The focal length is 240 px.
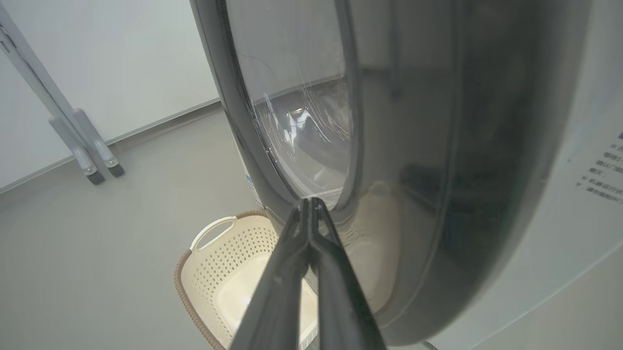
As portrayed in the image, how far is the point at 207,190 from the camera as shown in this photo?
793 mm

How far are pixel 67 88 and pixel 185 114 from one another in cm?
45.3

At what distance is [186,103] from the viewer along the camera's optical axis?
3.760 ft

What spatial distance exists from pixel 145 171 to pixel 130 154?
16.4 cm

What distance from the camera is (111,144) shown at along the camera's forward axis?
1011mm

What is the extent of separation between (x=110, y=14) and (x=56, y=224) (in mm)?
726

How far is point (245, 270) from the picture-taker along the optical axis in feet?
1.895

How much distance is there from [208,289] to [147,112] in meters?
0.903

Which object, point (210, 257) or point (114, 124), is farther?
point (114, 124)

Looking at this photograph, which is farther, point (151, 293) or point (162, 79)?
point (162, 79)

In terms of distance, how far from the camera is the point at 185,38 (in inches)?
39.54

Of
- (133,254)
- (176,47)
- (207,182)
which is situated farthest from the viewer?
(176,47)

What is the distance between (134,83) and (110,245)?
67.4cm

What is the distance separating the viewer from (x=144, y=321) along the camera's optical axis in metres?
0.498

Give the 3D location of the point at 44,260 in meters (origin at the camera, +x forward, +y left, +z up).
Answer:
(0.610, 0.708, -0.228)

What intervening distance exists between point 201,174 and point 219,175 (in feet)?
0.221

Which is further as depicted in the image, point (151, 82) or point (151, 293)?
point (151, 82)

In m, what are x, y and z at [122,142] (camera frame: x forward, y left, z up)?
(1.029, 0.809, 0.142)

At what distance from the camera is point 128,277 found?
57.2cm

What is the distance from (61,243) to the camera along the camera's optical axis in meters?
0.650

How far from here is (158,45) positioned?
3.127ft

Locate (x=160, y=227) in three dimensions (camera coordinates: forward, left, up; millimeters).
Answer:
(689, 428, -150)

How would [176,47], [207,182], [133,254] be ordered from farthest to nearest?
[176,47]
[207,182]
[133,254]
